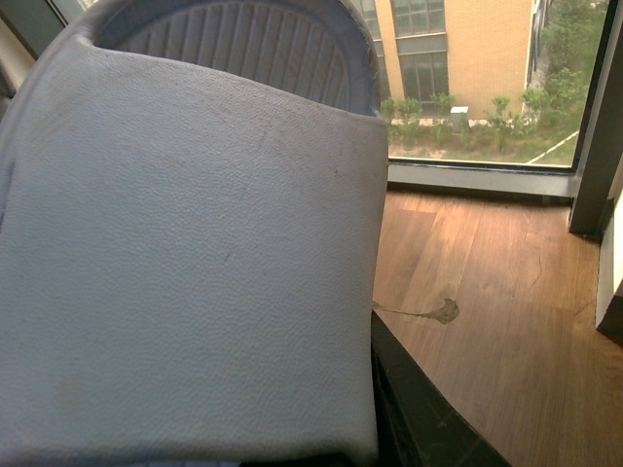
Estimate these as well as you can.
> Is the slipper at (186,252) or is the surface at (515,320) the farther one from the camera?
The surface at (515,320)
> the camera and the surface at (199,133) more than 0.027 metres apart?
Yes
